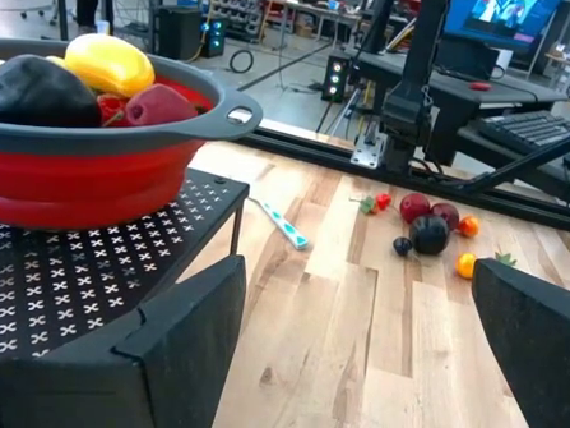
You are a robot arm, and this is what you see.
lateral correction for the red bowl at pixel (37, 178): left
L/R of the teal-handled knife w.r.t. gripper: left
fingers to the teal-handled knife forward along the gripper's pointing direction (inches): 14.1
